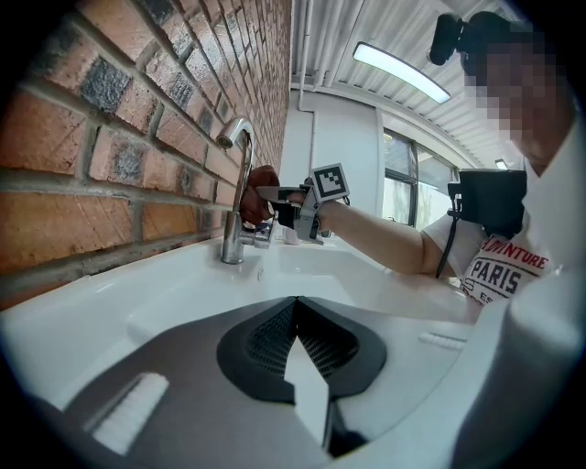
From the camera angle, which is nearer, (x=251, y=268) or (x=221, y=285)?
(x=221, y=285)

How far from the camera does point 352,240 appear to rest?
0.857 ft

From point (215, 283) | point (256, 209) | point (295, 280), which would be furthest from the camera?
point (295, 280)

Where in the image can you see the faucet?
[239,182]

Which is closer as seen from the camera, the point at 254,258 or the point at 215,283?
the point at 215,283

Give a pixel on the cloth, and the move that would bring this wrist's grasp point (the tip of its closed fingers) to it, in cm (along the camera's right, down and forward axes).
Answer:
(256,190), offset (-8.4, -14.0, 15.9)

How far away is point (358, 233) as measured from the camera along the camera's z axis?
24.9 cm

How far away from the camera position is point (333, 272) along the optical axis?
55.2cm

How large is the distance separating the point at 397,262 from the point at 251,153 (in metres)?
0.35

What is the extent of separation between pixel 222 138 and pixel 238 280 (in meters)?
0.21

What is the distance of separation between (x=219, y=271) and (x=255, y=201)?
0.15 metres

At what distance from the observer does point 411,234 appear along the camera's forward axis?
8.43 inches

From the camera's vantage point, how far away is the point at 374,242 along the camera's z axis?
0.783ft

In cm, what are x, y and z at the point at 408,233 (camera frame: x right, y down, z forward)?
(21.5, -0.1, 21.7)

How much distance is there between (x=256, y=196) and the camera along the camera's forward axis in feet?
0.88

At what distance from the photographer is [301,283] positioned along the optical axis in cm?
47.3

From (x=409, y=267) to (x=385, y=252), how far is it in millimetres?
58

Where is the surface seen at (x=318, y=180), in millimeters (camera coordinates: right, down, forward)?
(42, -94, 234)

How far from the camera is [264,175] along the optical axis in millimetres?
274
